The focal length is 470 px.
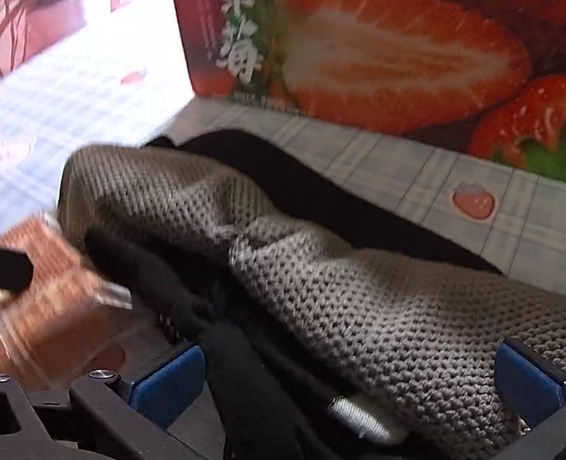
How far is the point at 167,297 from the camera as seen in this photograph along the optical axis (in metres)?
0.19

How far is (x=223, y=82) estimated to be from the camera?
34.3 cm

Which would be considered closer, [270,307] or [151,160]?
[270,307]

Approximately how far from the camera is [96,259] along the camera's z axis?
0.21 meters

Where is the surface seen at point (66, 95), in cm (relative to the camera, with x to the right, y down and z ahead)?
(-21.7, -13.1, 42.1)

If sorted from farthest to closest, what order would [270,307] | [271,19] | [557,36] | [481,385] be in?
1. [271,19]
2. [557,36]
3. [270,307]
4. [481,385]

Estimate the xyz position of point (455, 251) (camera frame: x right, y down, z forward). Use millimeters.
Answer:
(78, 10, 205)

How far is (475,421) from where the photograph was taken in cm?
13.3

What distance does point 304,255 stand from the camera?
18.1 cm

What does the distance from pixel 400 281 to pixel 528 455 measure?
0.383 feet

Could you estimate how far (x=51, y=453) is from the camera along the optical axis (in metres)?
0.06

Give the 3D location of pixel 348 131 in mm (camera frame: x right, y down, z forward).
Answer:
(43, -66, 310)

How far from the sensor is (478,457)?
13.0 centimetres

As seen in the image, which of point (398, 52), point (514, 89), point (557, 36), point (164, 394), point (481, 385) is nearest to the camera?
point (164, 394)

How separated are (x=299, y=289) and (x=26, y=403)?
111 mm

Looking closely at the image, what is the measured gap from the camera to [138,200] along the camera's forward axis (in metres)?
0.21

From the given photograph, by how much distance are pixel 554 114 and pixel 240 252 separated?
0.602 feet

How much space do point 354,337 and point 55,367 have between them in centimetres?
12.9

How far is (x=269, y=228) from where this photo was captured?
196 mm

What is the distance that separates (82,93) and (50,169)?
12.0cm

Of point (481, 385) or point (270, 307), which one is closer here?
point (481, 385)

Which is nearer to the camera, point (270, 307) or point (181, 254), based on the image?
point (270, 307)

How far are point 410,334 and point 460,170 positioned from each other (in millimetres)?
149
